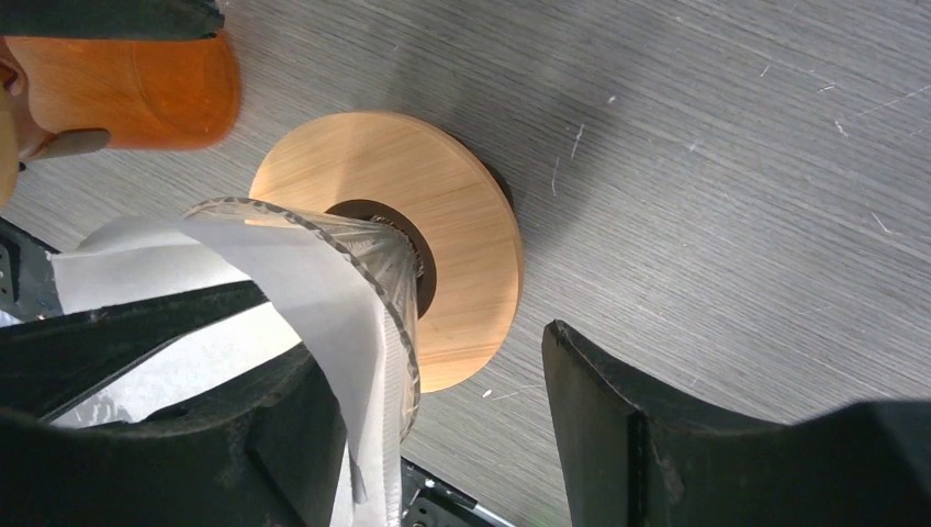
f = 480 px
end effector lateral offset to the round wooden disc seen at (373, 156): left 3 cm
